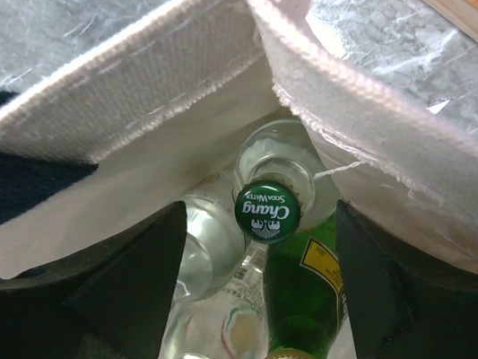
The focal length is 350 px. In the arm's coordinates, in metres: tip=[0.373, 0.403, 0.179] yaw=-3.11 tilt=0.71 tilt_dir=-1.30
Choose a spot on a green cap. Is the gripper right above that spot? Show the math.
Green cap: pixel (267, 207)
Where the gripper would land: (258, 209)
Offset right in the picture ~ 0.006 m
Offset up in the picture ~ 0.005 m
Picture right, in the arm's axes = (cos(yaw), sin(yaw)) = (cos(-3.11), sin(-3.11)) = (-1.000, -0.032)
Picture up, in the arm's axes = (-sin(yaw), cos(yaw)) = (0.032, -1.000)
Move = offset right * picture right + offset up * picture up = 0.006 * (-1.000, -0.032) + 0.005 * (0.032, -1.000) = (-0.006, -0.005) m
Goal = tip + move = (0.373, 0.403) + (-0.006, -0.005) = (0.367, 0.398) m
Distance to move = sqrt((-0.006)**2 + (-0.005)**2) = 0.008 m
Lined up (within 0.02 m)? 0.008 < 0.02, so yes
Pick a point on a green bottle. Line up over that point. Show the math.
Green bottle: pixel (305, 298)
Where the gripper would land: (258, 209)
Offset right in the picture ~ 0.018 m
Offset up in the picture ~ -0.055 m
Picture right, in the arm's axes = (cos(yaw), sin(yaw)) = (cos(-3.11), sin(-3.11)) = (-1.000, -0.032)
Picture up, in the arm's axes = (-sin(yaw), cos(yaw)) = (0.032, -1.000)
Move = offset right * picture right + offset up * picture up = 0.018 * (-1.000, -0.032) + (-0.055) * (0.032, -1.000) = (-0.020, 0.054) m
Goal = tip + move = (0.373, 0.403) + (-0.020, 0.054) = (0.353, 0.457) m
Distance to move = sqrt((-0.020)**2 + 0.054**2) = 0.058 m
Already lined up (within 0.02 m)? 0.058 >= 0.02, so no
